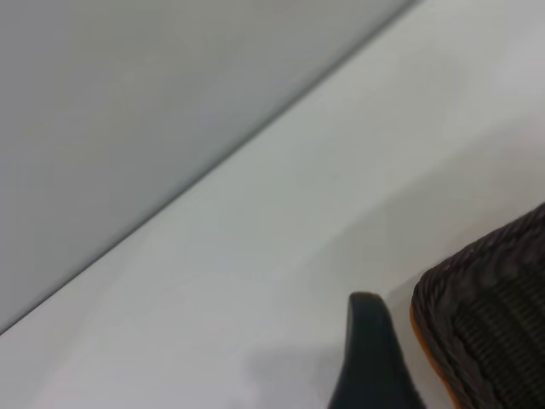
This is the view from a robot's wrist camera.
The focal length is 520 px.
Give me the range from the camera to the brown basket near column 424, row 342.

0.432 meters

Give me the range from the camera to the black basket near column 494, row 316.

0.428 meters

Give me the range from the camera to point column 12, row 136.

0.468 meters

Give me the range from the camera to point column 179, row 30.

0.482 meters

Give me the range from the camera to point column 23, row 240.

0.572 meters

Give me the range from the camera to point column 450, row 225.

0.557 meters

